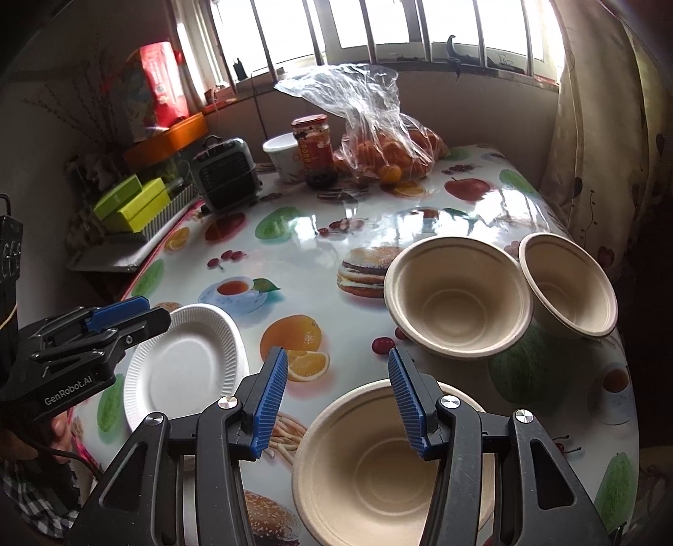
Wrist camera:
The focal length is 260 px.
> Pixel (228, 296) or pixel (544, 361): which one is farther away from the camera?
pixel (228, 296)
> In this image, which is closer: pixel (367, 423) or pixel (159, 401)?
pixel (367, 423)
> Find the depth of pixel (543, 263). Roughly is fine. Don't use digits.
two hundred sixteen millimetres
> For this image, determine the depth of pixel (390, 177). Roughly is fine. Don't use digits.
four hundred thirteen millimetres
